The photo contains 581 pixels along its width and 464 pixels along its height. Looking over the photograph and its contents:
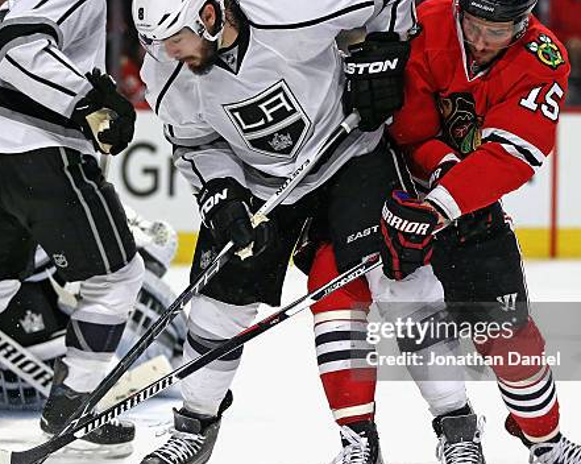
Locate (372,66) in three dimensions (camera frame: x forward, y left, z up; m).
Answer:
(6.34, -0.17, 0.34)

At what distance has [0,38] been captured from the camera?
687cm

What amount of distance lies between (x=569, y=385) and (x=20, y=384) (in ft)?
5.03

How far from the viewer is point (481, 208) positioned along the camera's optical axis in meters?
6.40

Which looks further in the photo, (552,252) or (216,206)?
(552,252)

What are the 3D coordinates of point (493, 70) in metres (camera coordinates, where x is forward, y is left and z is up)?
(6.31, -0.41, 0.33)

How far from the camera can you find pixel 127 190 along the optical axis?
13560 mm

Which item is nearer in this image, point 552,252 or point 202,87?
point 202,87

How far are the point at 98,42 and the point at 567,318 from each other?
242cm

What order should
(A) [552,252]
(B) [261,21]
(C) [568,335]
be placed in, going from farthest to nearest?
(A) [552,252] > (C) [568,335] > (B) [261,21]

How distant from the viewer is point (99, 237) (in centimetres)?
709

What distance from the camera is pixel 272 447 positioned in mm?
7449

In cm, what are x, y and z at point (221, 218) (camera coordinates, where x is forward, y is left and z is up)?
(633, 14, 3)

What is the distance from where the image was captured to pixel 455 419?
251 inches

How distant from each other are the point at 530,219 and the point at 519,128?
27.3ft

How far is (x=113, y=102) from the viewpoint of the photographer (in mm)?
6749

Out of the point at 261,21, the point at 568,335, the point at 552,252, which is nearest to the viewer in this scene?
the point at 261,21

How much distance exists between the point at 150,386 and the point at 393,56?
0.85 metres

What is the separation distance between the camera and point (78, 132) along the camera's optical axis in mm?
7178

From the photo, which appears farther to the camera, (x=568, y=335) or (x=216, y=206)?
(x=568, y=335)

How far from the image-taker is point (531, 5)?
618cm

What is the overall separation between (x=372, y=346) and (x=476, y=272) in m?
0.30

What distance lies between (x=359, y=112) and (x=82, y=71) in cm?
78
